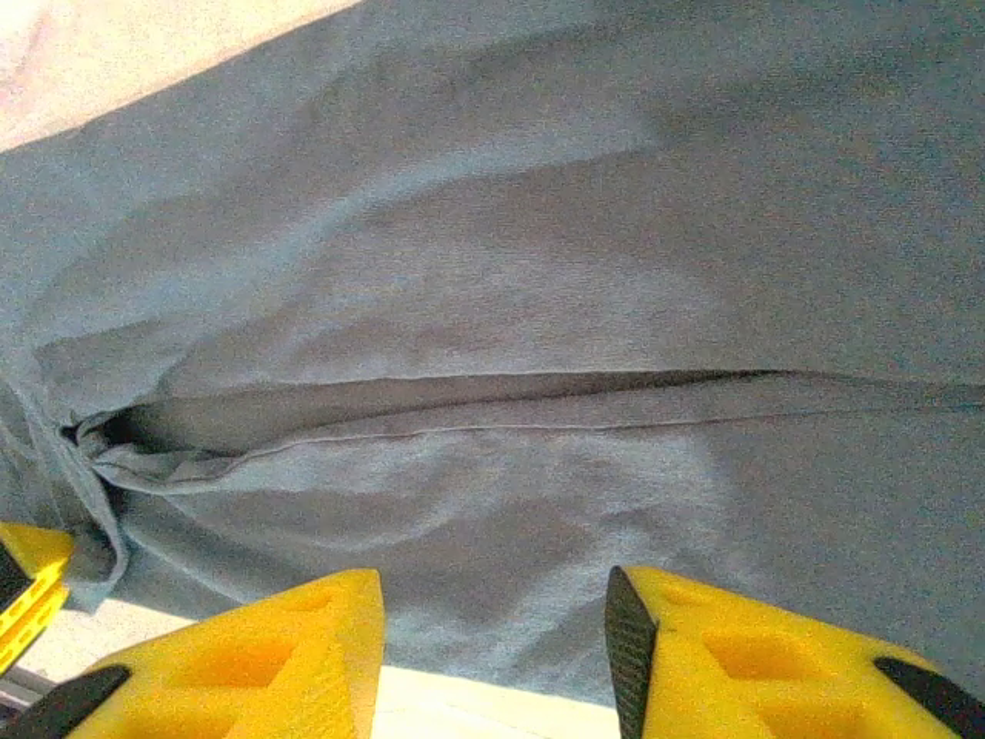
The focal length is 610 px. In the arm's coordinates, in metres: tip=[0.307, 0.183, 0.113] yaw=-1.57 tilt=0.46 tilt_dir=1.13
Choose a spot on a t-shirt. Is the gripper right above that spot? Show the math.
T-shirt: pixel (539, 277)
Going straight down, the gripper lands at: (631, 406)
Error right in the image ≈ -0.030 m
Error up in the image ≈ 0.037 m
Image right, in the arm's axes = (cos(yaw), sin(yaw)) = (cos(-1.57), sin(-1.57)) = (0.001, -1.000)
Image up, in the arm's axes = (-sin(yaw), cos(yaw)) = (1.000, 0.001)
Move = error right × image right + error up × image up = -0.030 × (0.001, -1.000) + 0.037 × (1.000, 0.001) = (0.037, 0.030) m
Goal = tip + move = (0.307, 0.183) + (0.037, 0.030) = (0.344, 0.213) m
Distance to move = √(0.037² + 0.030²) = 0.048 m
Lined up (within 0.02 m)? 0.048 ≥ 0.02, so no
